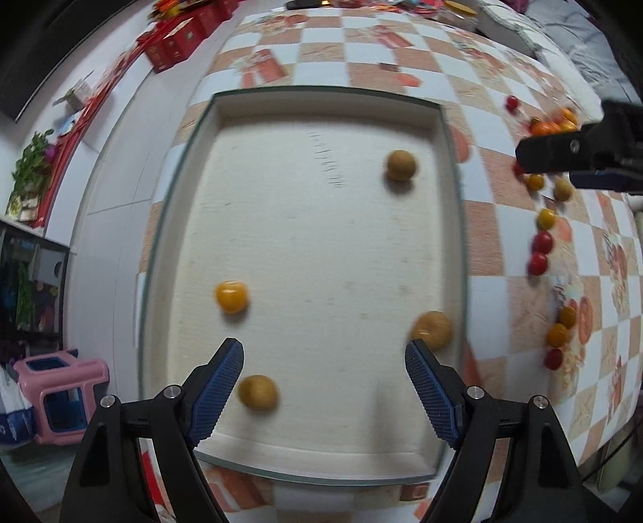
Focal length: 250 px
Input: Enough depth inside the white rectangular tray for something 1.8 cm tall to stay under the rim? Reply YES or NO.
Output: YES.
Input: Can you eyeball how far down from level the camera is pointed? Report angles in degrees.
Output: 77
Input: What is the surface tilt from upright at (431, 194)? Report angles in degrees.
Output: 90
